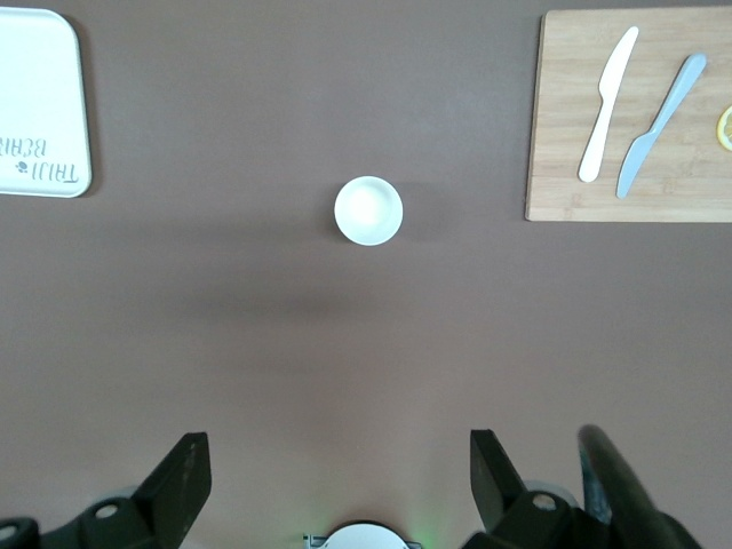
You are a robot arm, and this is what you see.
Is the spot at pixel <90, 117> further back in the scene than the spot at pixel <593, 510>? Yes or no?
Yes

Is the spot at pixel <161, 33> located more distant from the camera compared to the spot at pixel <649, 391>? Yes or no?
No

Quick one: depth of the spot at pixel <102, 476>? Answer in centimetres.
Approx. 69.5 cm

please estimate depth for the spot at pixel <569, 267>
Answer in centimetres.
Approx. 58.1 cm

